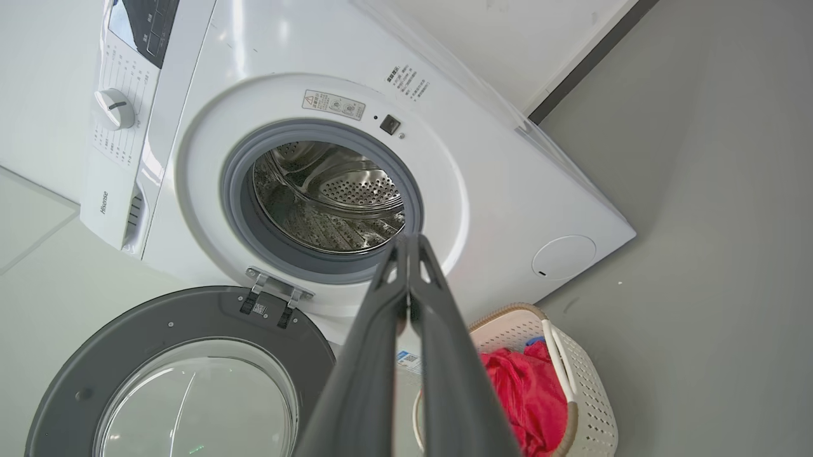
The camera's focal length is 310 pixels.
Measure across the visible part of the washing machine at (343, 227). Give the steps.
True span ≈ 97.4 cm
Opposite edges: (89, 227), (630, 227)
Span in pixels = 630 − 89 = 541 px
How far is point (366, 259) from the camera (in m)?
0.660
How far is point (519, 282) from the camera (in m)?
0.607
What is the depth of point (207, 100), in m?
0.410
